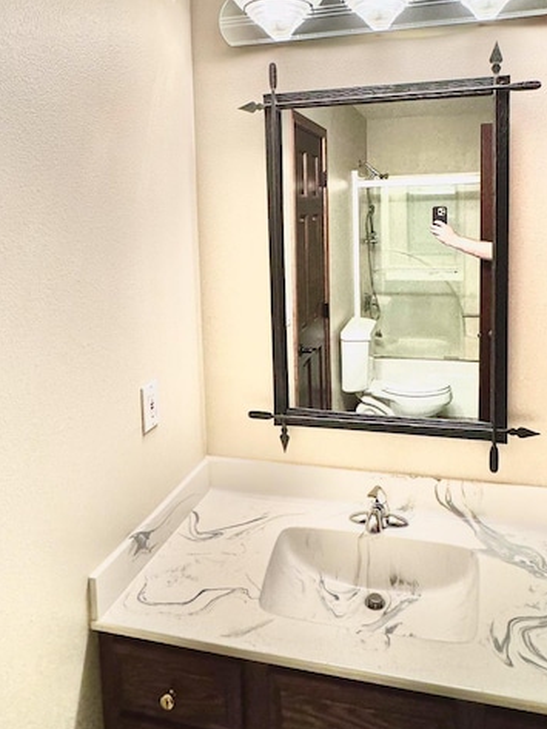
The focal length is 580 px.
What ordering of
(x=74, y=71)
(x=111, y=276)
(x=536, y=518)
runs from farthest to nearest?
(x=536, y=518)
(x=111, y=276)
(x=74, y=71)

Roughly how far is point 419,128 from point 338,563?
3.62 ft

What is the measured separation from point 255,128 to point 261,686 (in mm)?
1261

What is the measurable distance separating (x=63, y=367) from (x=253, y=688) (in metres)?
0.70

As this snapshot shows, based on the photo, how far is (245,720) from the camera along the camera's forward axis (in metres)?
1.24

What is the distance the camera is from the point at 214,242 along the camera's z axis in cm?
161

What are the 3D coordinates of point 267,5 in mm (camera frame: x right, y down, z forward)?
(-17, -873, 1268)

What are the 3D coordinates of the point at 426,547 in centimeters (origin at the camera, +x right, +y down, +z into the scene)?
(37, 42, 145)

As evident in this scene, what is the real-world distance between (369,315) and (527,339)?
403mm

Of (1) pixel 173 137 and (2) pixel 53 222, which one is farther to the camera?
(1) pixel 173 137

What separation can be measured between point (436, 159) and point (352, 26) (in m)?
0.40

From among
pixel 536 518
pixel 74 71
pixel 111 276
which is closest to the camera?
pixel 74 71

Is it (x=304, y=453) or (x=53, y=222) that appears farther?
(x=304, y=453)

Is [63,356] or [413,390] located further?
[413,390]

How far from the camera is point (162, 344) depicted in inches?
58.2

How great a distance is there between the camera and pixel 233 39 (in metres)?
1.41

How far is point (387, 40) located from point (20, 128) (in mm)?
908

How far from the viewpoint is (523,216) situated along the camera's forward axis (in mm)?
1340

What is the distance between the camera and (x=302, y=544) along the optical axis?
5.08 feet

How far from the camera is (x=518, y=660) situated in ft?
3.66

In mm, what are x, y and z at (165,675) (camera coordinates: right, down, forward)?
(-203, 587, 1277)

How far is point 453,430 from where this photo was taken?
1.51m

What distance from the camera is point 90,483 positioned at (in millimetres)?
1251
